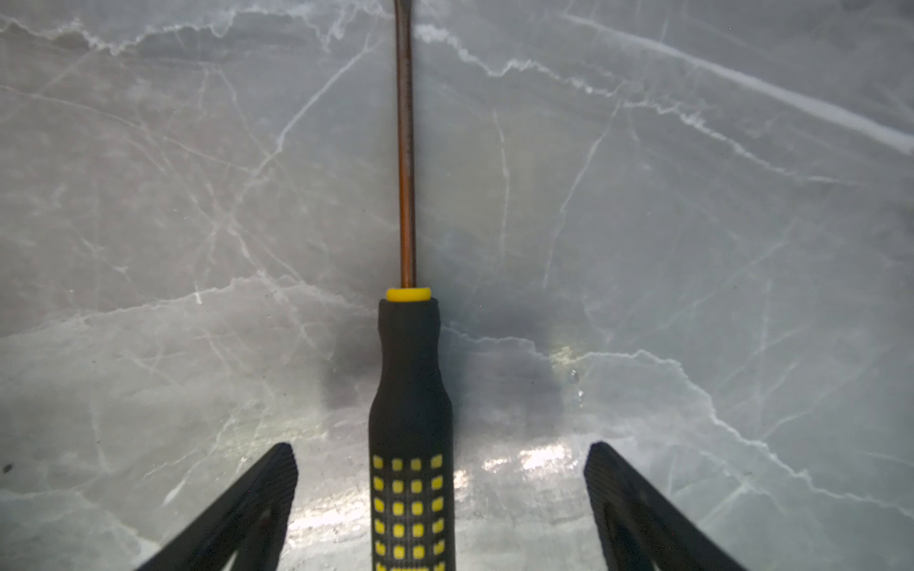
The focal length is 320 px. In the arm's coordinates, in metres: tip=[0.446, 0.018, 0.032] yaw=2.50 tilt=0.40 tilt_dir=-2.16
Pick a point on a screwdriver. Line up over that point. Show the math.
Screwdriver: at (411, 419)
Where the gripper would land: (444, 460)
Offset right in the picture: about -0.010 m
Offset up in the picture: about 0.014 m
Picture right, in the arm's axes = (cos(yaw), sin(yaw)) = (cos(2.50), sin(2.50)) = (-0.801, 0.598)
Picture up, in the arm's axes = (-sin(yaw), cos(yaw)) = (-0.598, -0.801)
Move = offset right * picture right + offset up * picture up = -0.010 * (-0.801, 0.598) + 0.014 * (-0.598, -0.801) = (0.000, -0.017) m
Target = tip + move = (0.446, 0.018) + (0.000, -0.017) = (0.446, 0.001) m
Distance to move = sqrt(0.000^2 + (-0.017)^2) = 0.017 m
Already lined up (within 0.02 m)? 0.017 < 0.02, so yes
